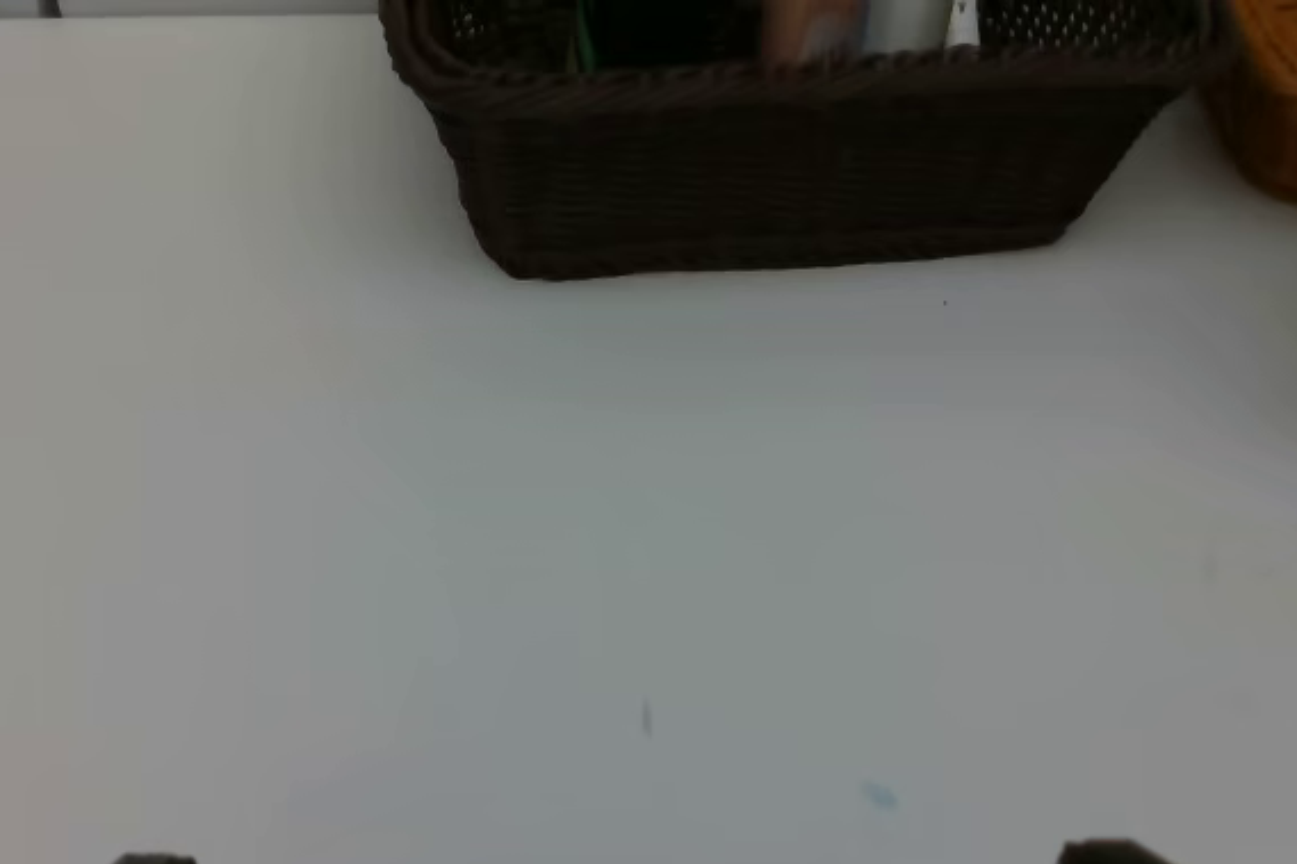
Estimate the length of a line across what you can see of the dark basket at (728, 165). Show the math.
Physical size: about 24.6 cm
Edge pixels: (443, 140), (1134, 140)
Size in the image = 1134 - 443 = 691 px
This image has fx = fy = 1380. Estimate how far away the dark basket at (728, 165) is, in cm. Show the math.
Distance from the camera = focal length * physical size / size in the image = 1380 * 24.6 / 691 = 49.1 cm
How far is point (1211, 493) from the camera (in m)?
0.48
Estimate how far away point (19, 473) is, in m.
0.46
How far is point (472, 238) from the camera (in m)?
0.54
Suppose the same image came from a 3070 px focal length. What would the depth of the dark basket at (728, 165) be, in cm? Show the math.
Distance from the camera = focal length * physical size / size in the image = 3070 * 24.6 / 691 = 109.3 cm
